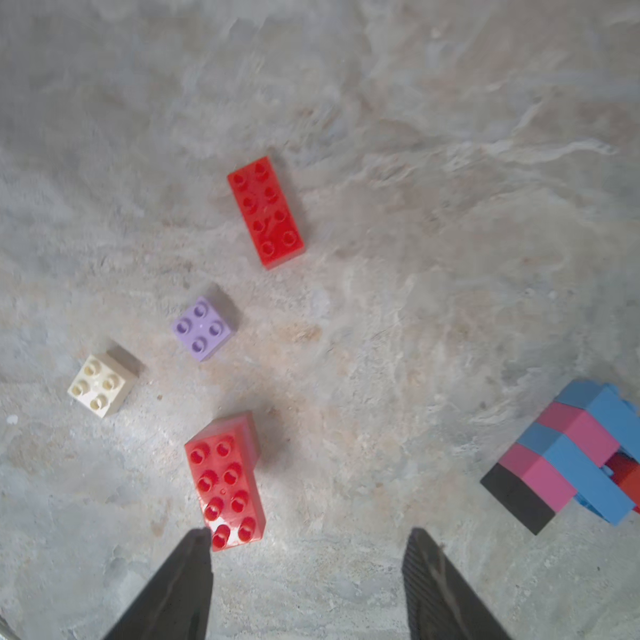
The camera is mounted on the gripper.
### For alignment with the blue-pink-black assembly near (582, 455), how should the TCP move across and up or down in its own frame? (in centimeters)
Right 17.8 cm; down 7.8 cm.

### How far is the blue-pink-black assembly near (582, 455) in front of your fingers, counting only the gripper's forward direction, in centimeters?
Around 11.5 cm.

